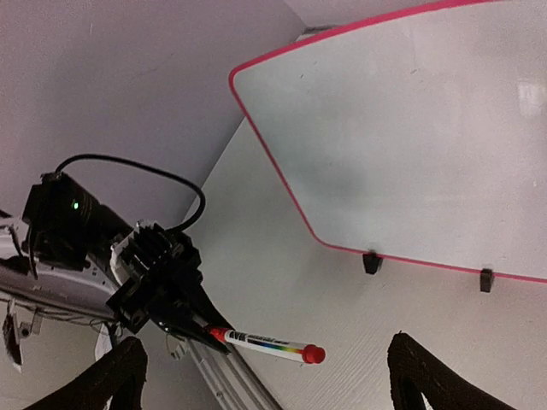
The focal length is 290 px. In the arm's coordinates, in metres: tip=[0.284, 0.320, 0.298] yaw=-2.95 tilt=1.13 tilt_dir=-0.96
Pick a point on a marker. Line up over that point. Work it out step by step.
Marker: at (299, 352)
Spot straight below the gripper: (431, 339)
Error right in the picture ≈ -0.025 m
Error up in the picture ≈ 0.001 m
Picture right, in the arm's axes = (cos(yaw), sin(yaw)) = (cos(-2.95), sin(-2.95)) = (-0.982, -0.190)
Picture up, in the arm's axes = (-sin(yaw), cos(yaw)) = (0.190, -0.982)
Move = error right × picture right + error up × picture up = -0.025 × (-0.982, -0.190) + 0.001 × (0.190, -0.982) = (0.025, 0.004) m
Goal = tip + move = (0.284, 0.320) + (0.025, 0.004) = (0.309, 0.324) m
Length of the move = √(0.025² + 0.004²) = 0.025 m
Lined up already (within 0.02 m)? 0.025 ≥ 0.02, so no
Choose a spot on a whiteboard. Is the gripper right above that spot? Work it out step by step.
Whiteboard: at (399, 123)
Spot straight below the gripper: (431, 339)
Error right in the picture ≈ 0.048 m (measured in the arm's xy plane; from this camera angle, the point appears left of the landing spot)
Error up in the picture ≈ 0.160 m
Picture right, in the arm's axes = (cos(yaw), sin(yaw)) = (cos(-2.95), sin(-2.95)) = (-0.982, -0.190)
Picture up, in the arm's axes = (-sin(yaw), cos(yaw)) = (0.190, -0.982)
Move = error right × picture right + error up × picture up = 0.048 × (-0.982, -0.190) + 0.160 × (0.190, -0.982) = (-0.017, -0.166) m
Goal = tip + move = (0.284, 0.320) + (-0.017, -0.166) = (0.267, 0.154) m
Length of the move = √((-0.017)² + (-0.166)²) = 0.167 m
Lined up (within 0.02 m)? 0.167 ≥ 0.02, so no
